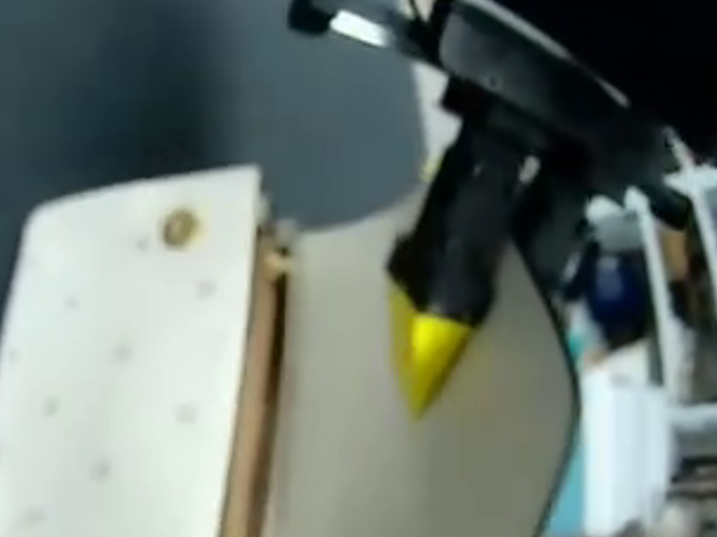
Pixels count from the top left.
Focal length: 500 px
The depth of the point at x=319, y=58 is 51 centimeters.
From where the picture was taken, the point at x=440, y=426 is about 15 centimeters away.
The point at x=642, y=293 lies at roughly 261 centimeters from the camera.
